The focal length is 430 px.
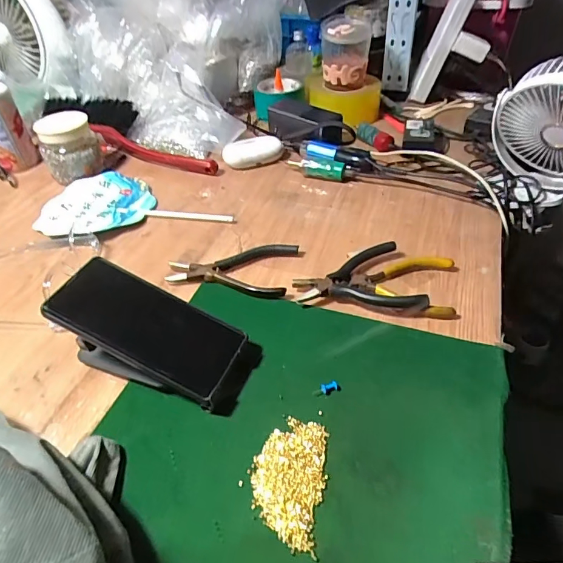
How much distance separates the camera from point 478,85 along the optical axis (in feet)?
2.638

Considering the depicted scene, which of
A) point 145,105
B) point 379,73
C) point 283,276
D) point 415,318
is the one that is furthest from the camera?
point 379,73

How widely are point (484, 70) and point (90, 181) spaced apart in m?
0.699

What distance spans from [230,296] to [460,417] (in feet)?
0.813

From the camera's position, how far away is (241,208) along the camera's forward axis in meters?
0.571

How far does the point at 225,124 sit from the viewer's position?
0.667 m

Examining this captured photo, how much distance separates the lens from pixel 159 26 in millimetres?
790

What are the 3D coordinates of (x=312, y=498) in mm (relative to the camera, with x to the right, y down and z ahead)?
(22, 152, 301)

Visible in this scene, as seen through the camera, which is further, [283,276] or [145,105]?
[145,105]

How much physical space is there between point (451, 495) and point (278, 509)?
120mm

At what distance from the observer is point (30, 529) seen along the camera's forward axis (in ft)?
0.707

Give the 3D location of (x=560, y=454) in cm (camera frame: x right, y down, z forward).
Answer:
(74.0, 45.9, 113.5)

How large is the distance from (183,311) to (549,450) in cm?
118.2

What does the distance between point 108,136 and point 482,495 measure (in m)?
0.708

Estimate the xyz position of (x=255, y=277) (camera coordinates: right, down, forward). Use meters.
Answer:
(-0.029, -0.004, 0.474)

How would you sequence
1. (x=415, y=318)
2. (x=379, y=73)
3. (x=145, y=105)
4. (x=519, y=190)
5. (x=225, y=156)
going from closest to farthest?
1. (x=415, y=318)
2. (x=519, y=190)
3. (x=225, y=156)
4. (x=145, y=105)
5. (x=379, y=73)

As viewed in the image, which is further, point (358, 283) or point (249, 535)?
point (358, 283)

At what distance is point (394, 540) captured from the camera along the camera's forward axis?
0.280 meters

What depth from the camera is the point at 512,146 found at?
22.05 inches

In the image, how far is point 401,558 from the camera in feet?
0.894

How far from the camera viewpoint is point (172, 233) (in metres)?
0.551

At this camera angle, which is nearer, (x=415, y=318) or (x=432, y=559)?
(x=432, y=559)

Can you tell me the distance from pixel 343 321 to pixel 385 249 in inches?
4.15
